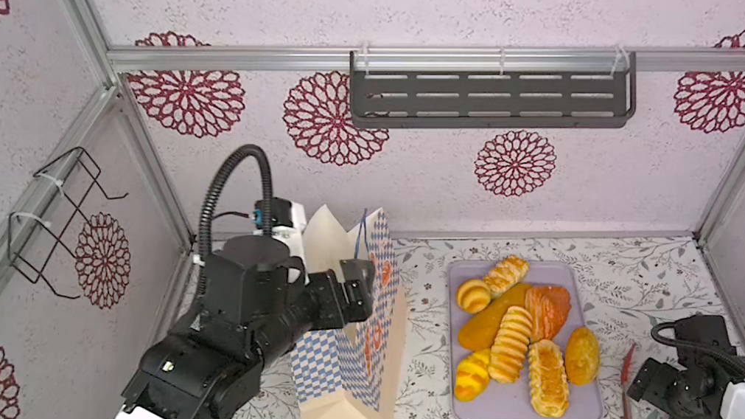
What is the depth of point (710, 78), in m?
1.001
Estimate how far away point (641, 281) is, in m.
1.162
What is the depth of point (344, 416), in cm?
92.1
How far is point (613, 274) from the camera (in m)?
1.177
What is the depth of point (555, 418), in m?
0.940
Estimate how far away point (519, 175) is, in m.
1.175
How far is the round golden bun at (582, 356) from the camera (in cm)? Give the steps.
Actual span: about 10.8 cm
Edge pixels: (582, 327), (582, 386)
Span in the image = 386 - 327 = 59 px
Focal length: about 550 px
Distance = focal length * actual span / span in the image = 550 * 10.8 / 59 = 100.7 cm
